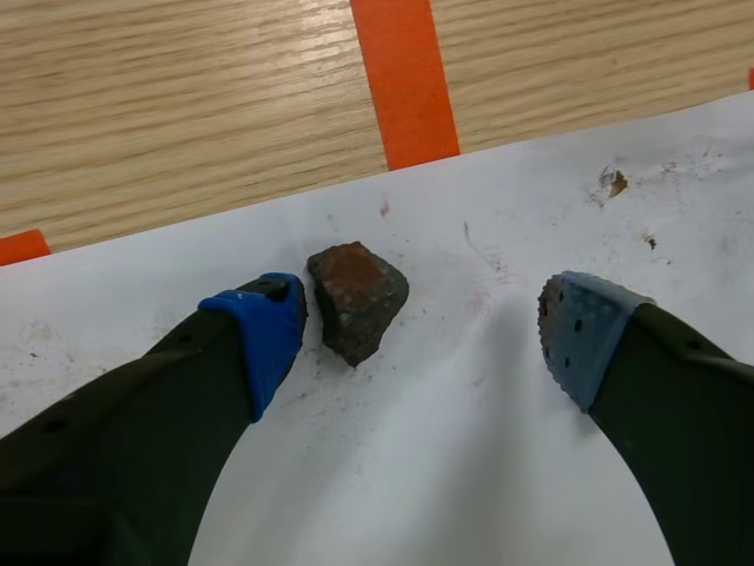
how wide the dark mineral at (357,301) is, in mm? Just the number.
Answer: 24
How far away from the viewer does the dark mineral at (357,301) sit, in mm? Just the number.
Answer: 106
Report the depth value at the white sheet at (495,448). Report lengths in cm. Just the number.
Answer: 14
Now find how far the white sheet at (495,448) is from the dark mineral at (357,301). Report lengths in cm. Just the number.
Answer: 7
